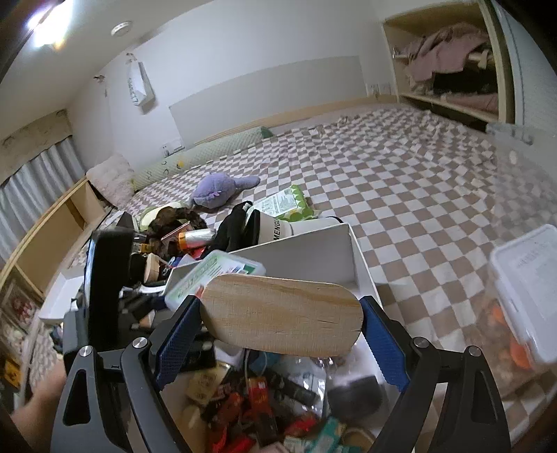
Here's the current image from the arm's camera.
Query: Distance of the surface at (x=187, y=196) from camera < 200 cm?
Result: Yep
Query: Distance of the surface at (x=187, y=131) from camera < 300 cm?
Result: Yep
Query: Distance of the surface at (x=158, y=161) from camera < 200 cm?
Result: Yep
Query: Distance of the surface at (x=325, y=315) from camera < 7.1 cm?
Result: Nope
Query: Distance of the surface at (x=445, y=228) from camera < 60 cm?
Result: Yep
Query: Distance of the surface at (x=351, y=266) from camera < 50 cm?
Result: Yep
